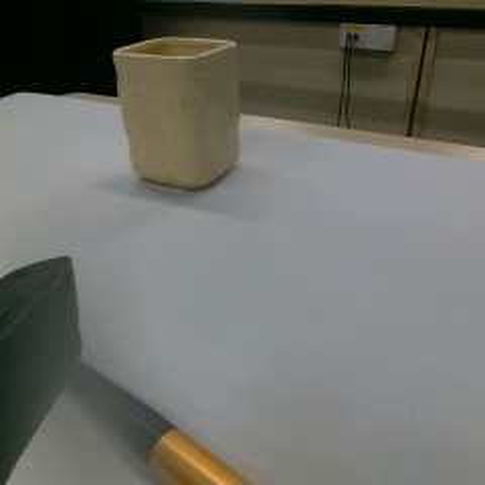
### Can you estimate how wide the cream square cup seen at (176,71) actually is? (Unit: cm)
Approx. 9.3 centimetres.

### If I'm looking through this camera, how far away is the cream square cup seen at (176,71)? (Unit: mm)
Approx. 317 millimetres.

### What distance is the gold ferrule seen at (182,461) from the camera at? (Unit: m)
Approx. 0.156 metres.

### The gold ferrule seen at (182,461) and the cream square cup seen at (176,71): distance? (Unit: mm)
Approx. 260 millimetres.

